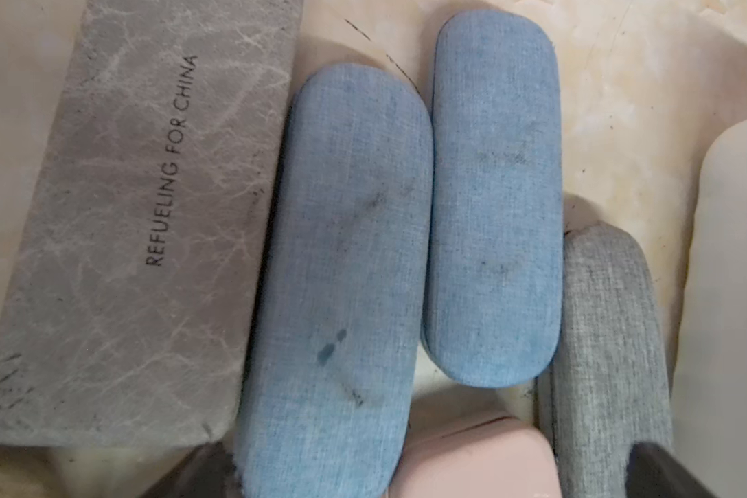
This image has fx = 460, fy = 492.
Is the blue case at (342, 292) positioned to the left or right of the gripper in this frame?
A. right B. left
B
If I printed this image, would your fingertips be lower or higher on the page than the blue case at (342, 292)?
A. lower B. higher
A
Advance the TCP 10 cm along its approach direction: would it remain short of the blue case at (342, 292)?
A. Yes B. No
B
